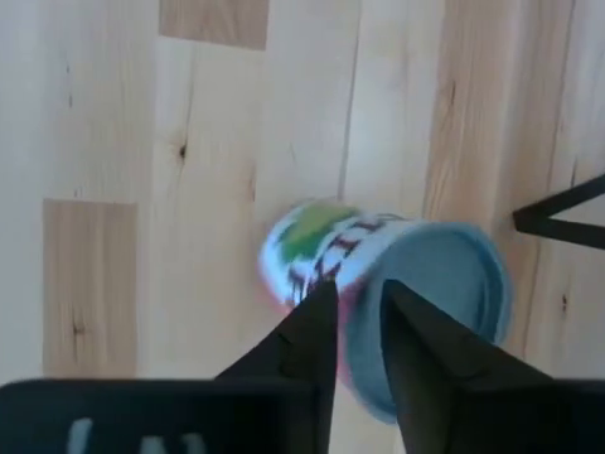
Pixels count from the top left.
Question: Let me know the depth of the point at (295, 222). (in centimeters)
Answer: 18.2 cm

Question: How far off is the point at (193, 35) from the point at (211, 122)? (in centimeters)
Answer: 3.7 cm

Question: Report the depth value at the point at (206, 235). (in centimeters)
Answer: 19.3 cm

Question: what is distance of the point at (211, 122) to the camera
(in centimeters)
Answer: 18.6 cm

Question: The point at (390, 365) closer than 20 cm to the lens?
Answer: yes

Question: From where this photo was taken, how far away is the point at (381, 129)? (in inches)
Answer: 8.0 in

